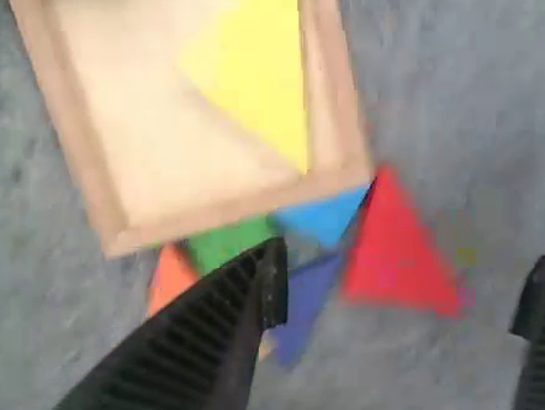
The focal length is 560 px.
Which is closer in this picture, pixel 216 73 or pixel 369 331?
pixel 216 73

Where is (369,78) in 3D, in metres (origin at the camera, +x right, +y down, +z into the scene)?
(0.044, -0.058, 0.250)

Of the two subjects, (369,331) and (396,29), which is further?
(369,331)

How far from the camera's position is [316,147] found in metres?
0.246

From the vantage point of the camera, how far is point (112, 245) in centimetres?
24.5

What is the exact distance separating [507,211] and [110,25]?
210 millimetres

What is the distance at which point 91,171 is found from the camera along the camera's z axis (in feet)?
0.768

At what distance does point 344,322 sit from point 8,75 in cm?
19.0

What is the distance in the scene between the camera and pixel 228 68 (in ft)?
0.754

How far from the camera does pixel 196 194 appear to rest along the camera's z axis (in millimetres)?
244

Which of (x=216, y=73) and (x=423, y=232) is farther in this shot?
(x=423, y=232)

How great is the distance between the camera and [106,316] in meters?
0.266

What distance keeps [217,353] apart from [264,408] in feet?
0.706

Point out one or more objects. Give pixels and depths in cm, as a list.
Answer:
- square wooden tray (337,58): 23.6 cm
- yellow triangle (254,72): 23.1 cm
- red triangle (398,250): 27.2 cm

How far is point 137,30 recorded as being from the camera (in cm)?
22.4

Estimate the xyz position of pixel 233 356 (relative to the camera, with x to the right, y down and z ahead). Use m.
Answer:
(-0.006, 0.026, 0.098)

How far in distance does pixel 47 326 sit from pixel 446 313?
0.641 ft

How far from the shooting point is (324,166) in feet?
0.820
